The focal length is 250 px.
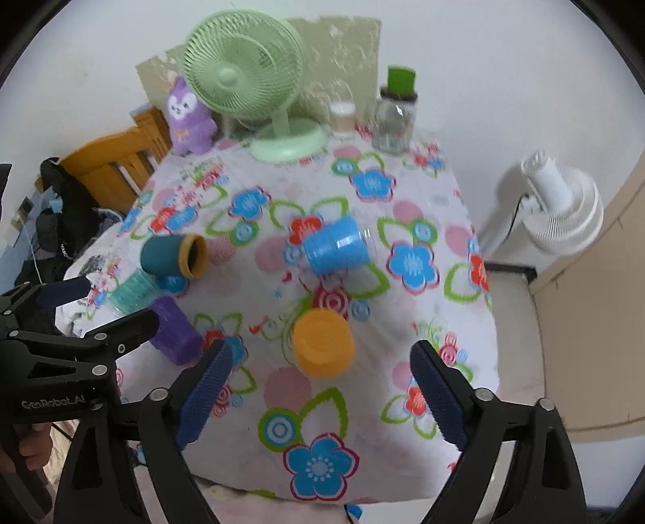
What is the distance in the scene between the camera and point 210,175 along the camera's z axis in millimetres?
466

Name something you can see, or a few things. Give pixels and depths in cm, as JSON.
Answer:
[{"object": "blue cup", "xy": [336, 250], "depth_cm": 29.8}, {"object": "orange cup", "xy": [322, 343], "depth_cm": 21.9}, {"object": "green fan", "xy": [246, 77], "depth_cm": 26.5}, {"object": "green lid", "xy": [401, 80], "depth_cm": 32.1}, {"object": "purple plush toy", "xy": [189, 119], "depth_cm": 43.0}, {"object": "flowered tablecloth", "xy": [407, 226], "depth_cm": 37.5}]

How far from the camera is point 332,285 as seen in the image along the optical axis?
0.334 m

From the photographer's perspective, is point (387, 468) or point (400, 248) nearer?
point (387, 468)

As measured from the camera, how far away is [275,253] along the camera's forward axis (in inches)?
14.27

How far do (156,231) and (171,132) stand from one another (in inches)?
11.13

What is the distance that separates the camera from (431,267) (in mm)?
339

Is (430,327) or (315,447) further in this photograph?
(430,327)

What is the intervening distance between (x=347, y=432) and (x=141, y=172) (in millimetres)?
912

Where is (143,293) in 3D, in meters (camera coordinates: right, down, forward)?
(-0.260, 0.026, 0.296)

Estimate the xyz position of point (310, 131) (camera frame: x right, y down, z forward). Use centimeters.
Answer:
(-2.3, -31.9, 48.3)

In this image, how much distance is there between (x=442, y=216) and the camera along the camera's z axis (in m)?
0.384

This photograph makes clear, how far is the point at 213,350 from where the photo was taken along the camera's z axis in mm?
100

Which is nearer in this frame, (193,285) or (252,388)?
(252,388)

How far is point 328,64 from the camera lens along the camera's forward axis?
0.399 meters

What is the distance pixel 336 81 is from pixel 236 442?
690 millimetres

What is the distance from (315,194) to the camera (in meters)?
0.415

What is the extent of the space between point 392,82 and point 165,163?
0.574 meters
